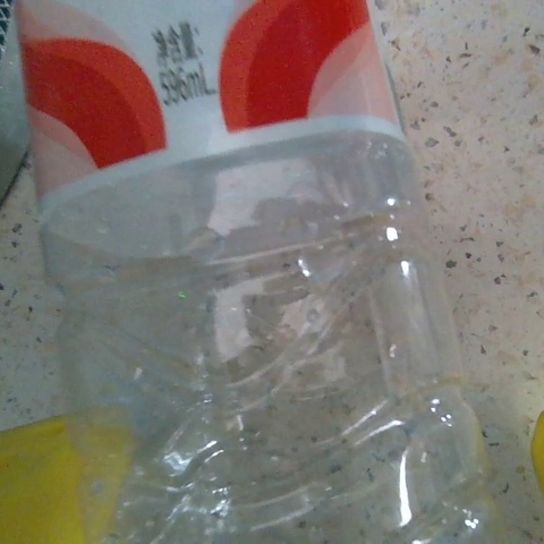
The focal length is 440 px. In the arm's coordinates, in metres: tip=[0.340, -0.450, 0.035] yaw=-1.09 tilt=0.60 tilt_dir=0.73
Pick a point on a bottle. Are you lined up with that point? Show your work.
Bottle: at (257, 329)
Where the gripper would land, going straight down: (336, 420)
Offset right in the image ≈ -0.018 m
Offset up in the image ≈ 0.022 m
Image right, in the arm's axes = (cos(yaw), sin(yaw)) = (cos(-1.09), sin(-1.09)) = (0.462, -0.887)
Image up, in the arm's axes = (-sin(yaw), cos(yaw)) = (0.887, 0.462)
Move = offset right × image right + offset up × image up = -0.018 × (0.462, -0.887) + 0.022 × (0.887, 0.462) = (0.011, 0.026) m
New position = tip + move = (0.340, -0.450) + (0.011, 0.026) = (0.351, -0.424) m
Distance to move = √(0.011² + 0.026²) = 0.028 m
Lined up (within 0.02 m)? 0.028 ≥ 0.02, so no
